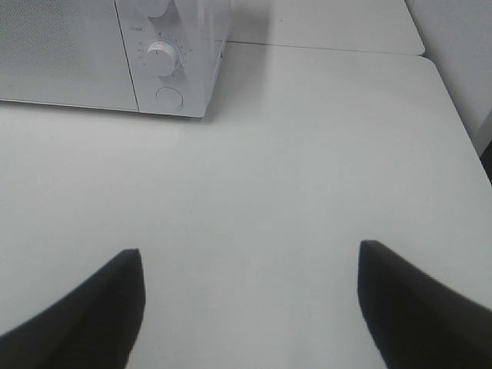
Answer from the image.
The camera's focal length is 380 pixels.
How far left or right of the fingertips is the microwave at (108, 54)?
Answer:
Estimate: 15.9 cm to the left.
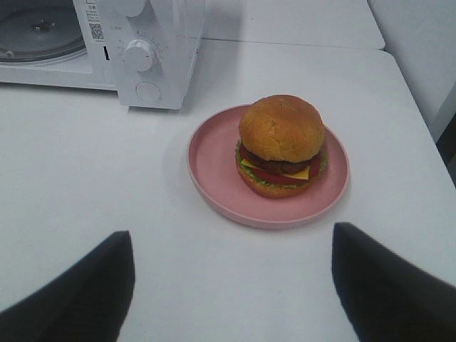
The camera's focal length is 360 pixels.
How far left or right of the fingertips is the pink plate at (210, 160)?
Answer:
Estimate: 1.7 cm to the left.
